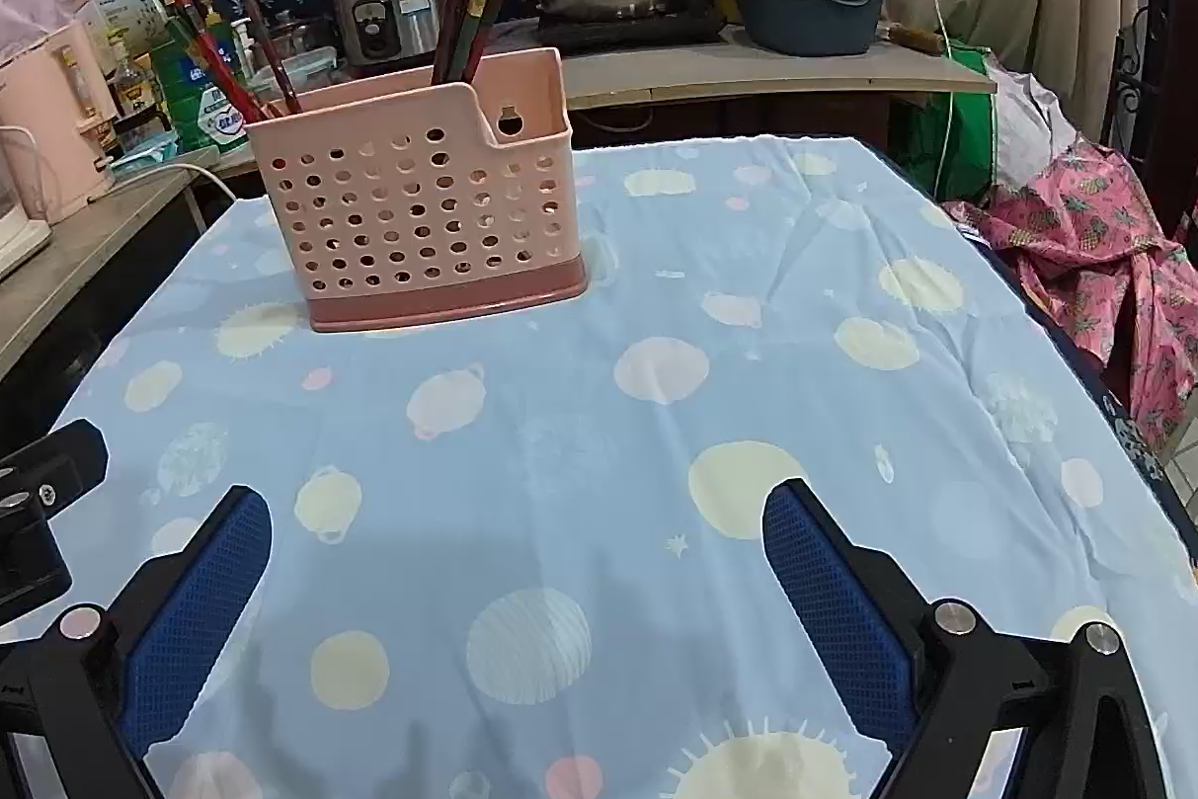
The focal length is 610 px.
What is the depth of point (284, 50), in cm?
104.8
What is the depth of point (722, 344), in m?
0.315
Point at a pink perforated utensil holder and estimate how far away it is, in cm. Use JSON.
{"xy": [418, 199], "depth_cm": 34.0}
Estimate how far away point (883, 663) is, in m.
0.062
